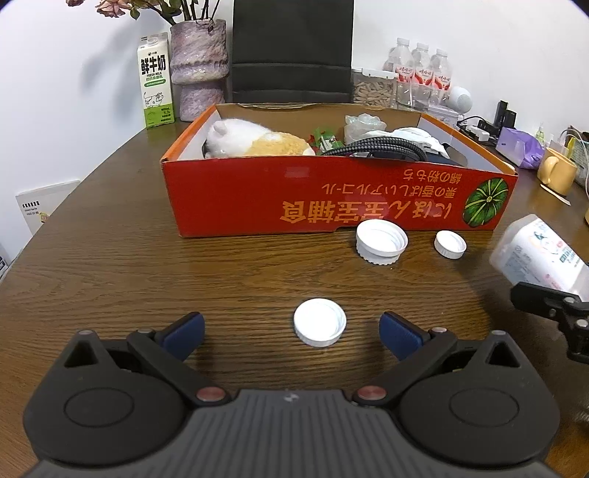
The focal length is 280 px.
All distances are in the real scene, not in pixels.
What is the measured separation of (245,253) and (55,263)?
0.652 ft

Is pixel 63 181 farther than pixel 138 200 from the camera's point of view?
Yes

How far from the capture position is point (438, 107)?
0.545 metres

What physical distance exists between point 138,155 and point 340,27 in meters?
0.477

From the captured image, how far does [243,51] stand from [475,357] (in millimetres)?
619

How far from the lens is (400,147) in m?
0.178

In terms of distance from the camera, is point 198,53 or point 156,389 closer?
point 156,389

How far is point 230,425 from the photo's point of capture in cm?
4.8

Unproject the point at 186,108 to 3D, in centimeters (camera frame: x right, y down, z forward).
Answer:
(-24.3, -31.5, 54.0)

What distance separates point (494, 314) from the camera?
0.165 m

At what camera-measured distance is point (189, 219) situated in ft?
0.692

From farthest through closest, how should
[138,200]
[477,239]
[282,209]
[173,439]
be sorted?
[138,200]
[477,239]
[282,209]
[173,439]

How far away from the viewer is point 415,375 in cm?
6.7

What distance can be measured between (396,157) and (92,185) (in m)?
0.398

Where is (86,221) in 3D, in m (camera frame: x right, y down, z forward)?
(-0.236, -0.028, 0.251)

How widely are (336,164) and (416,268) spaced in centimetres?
10.3

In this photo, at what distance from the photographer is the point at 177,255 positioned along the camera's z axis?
21.1 centimetres

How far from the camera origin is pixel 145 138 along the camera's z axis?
1.592 feet

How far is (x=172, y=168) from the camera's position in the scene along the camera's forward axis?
178 mm

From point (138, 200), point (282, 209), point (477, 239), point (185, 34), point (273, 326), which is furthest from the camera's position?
point (185, 34)

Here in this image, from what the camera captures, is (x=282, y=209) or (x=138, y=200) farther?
(x=138, y=200)

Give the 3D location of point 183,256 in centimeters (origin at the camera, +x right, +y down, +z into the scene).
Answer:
(-8.7, 0.9, 21.0)

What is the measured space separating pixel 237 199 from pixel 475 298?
7.89 inches
